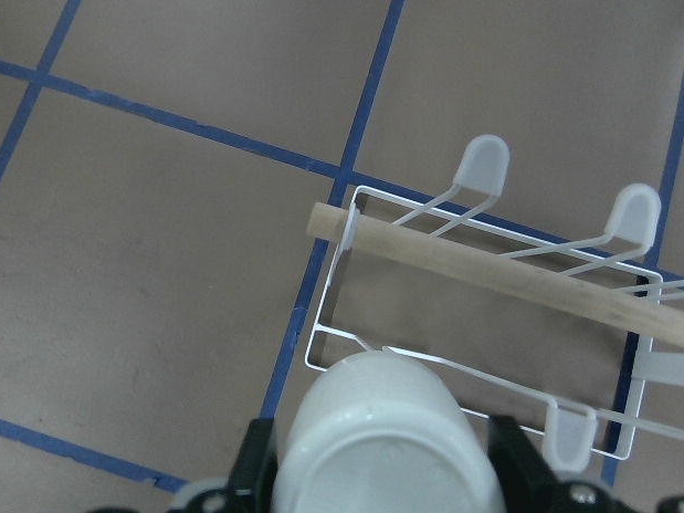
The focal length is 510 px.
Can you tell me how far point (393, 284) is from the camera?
36.8cm

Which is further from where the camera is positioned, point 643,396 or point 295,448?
point 643,396

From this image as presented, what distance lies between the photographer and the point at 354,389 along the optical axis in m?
0.138

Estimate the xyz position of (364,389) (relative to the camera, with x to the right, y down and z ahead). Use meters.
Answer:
(0.006, 0.035, 0.136)

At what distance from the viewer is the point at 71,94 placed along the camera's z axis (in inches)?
14.97

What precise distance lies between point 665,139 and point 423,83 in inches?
7.60

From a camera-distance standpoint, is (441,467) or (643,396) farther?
(643,396)

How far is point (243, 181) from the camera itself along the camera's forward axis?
376mm

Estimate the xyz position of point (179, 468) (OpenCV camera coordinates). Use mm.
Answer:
(-109, 142, 344)

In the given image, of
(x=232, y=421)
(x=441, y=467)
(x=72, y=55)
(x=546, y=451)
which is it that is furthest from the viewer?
(x=72, y=55)

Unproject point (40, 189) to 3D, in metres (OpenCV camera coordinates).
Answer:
(-0.217, -0.048, 0.368)

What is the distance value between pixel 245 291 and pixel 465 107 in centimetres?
21.6

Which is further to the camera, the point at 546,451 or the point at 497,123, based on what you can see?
the point at 497,123

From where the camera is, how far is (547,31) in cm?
40.7

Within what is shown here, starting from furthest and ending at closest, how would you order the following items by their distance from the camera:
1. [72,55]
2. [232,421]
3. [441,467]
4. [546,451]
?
1. [72,55]
2. [232,421]
3. [546,451]
4. [441,467]

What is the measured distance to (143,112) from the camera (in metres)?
0.381

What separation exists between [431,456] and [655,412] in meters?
0.318

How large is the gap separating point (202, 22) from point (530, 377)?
1.178ft

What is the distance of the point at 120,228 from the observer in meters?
0.367

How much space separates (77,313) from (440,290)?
0.835 feet

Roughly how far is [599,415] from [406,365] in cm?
21.3

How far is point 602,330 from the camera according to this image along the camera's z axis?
1.214 ft

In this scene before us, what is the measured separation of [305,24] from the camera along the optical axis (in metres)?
0.399
